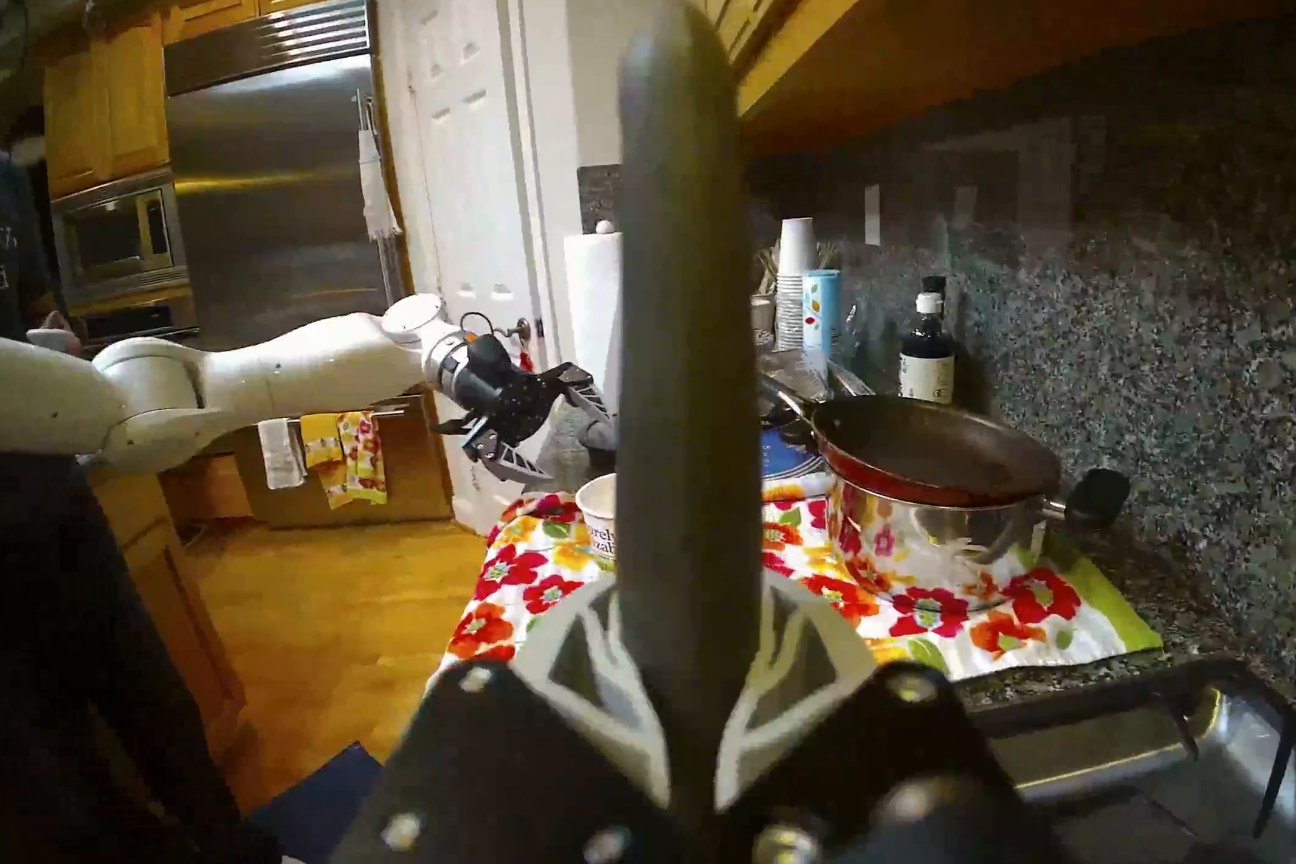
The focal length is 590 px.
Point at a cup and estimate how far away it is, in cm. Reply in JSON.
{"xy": [595, 501], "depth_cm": 51.0}
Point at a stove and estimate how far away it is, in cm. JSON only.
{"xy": [1173, 819], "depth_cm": 23.9}
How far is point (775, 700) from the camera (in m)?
0.078
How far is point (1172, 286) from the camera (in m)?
0.446
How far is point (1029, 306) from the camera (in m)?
0.659
